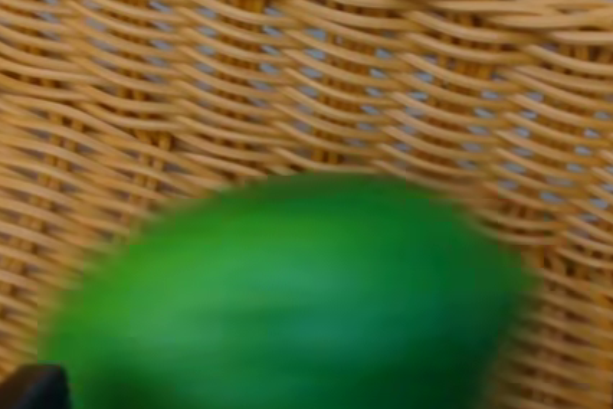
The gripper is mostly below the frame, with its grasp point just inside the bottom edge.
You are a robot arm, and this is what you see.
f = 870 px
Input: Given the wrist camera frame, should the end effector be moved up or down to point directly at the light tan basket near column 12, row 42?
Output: up
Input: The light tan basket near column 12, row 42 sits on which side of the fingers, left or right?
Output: left
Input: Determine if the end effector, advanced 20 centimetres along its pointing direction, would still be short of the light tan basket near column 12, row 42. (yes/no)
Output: No.
